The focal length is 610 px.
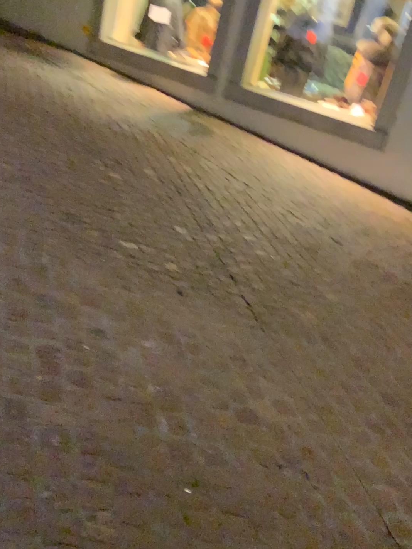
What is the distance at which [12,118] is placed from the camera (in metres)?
4.66

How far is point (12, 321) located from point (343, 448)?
135 cm

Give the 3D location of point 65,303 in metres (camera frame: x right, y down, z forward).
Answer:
(-0.59, 0.12, 2.55)

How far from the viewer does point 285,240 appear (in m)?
4.40

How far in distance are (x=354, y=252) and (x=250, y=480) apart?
304cm

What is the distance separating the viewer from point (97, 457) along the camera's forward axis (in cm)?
183

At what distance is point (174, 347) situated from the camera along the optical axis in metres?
2.55

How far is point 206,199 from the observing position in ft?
15.2

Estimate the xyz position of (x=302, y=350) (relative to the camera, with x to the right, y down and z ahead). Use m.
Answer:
(0.47, 0.37, 2.98)

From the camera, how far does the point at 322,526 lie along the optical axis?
75.2 inches

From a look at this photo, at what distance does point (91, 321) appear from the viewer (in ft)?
8.22

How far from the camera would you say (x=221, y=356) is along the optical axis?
8.62 ft

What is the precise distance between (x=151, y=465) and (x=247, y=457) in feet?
1.22

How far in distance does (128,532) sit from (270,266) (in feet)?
7.94

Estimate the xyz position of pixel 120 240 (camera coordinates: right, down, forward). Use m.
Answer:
(-0.47, -0.19, 3.37)

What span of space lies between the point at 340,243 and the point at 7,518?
370cm

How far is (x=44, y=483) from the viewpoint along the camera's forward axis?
167 centimetres
